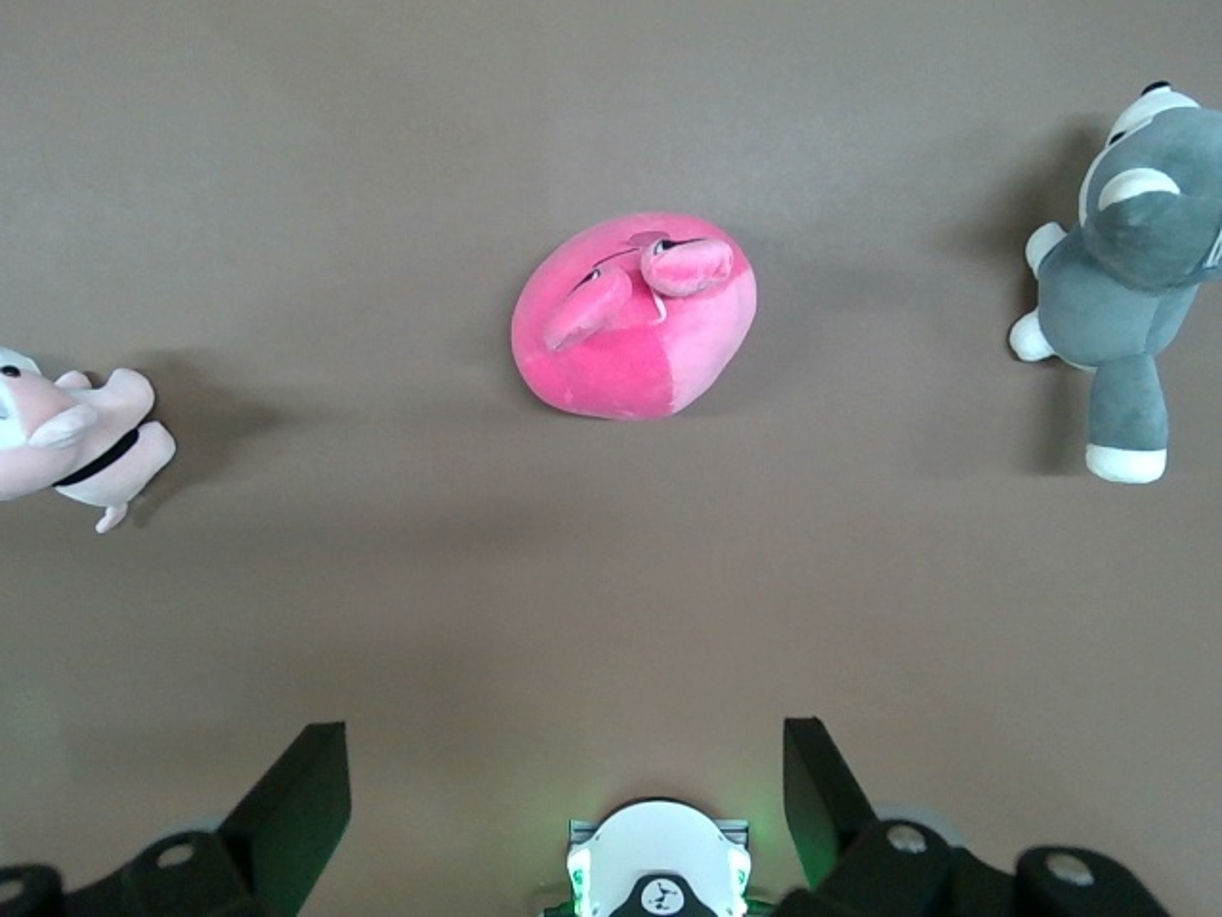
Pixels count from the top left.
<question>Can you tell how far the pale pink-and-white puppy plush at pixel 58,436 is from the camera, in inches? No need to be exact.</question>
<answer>About 21 inches</answer>
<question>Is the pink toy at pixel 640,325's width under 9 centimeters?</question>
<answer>No</answer>
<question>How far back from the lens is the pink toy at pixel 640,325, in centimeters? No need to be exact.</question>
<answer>About 49 centimeters</answer>
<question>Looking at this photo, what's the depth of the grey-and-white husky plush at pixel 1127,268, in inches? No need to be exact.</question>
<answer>About 20 inches</answer>
